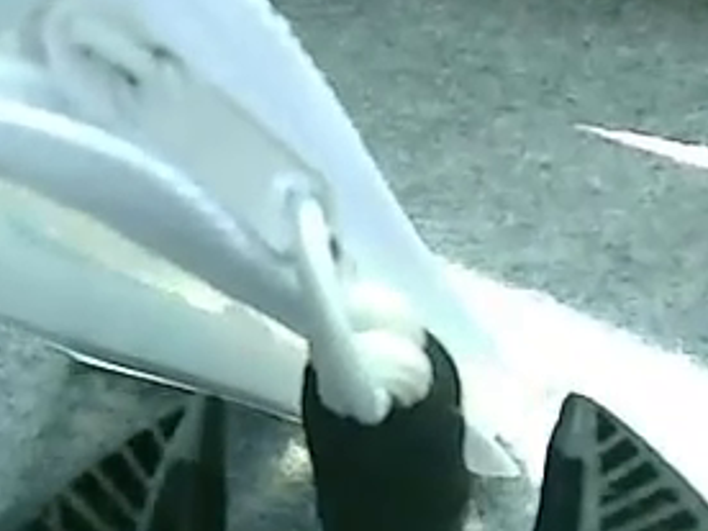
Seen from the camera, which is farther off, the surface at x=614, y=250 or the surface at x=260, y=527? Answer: the surface at x=614, y=250
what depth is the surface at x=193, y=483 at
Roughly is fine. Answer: approximately 117 mm
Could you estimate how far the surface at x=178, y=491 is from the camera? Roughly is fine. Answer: approximately 114 mm
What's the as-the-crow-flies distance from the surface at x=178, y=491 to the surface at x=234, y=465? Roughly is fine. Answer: approximately 165 mm
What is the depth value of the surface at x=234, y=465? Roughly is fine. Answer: approximately 277 mm
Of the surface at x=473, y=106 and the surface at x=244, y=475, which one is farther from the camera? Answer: the surface at x=473, y=106
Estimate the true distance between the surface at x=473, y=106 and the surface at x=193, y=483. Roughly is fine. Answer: approximately 259 mm
